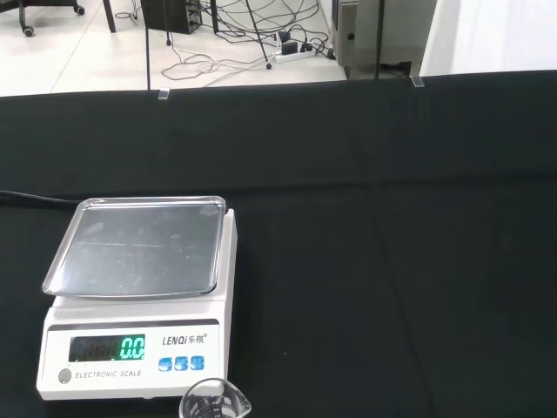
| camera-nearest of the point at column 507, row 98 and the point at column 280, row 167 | the point at column 280, row 167 |
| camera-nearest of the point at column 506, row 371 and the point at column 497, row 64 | the point at column 506, row 371 |
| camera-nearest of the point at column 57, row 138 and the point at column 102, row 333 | the point at column 102, row 333 |
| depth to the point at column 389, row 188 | 792 mm |
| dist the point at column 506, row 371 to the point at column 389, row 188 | 315 mm |
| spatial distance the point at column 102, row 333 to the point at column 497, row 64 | 1252 mm |
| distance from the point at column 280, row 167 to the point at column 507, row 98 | 464 mm |
